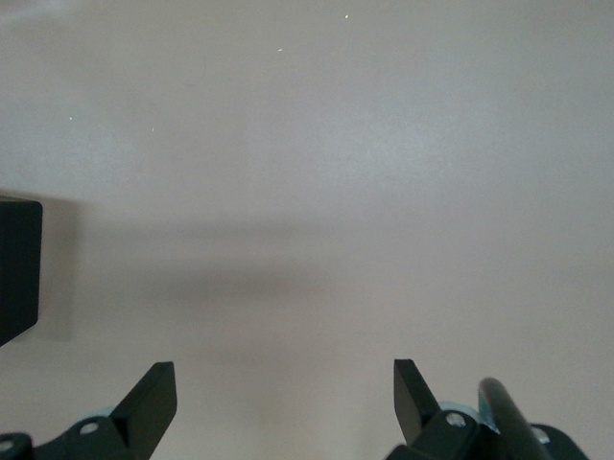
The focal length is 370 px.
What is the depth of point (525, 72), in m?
0.571
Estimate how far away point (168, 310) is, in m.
0.651
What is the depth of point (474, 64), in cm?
57.3
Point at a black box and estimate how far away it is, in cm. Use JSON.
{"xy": [20, 215], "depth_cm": 57.1}
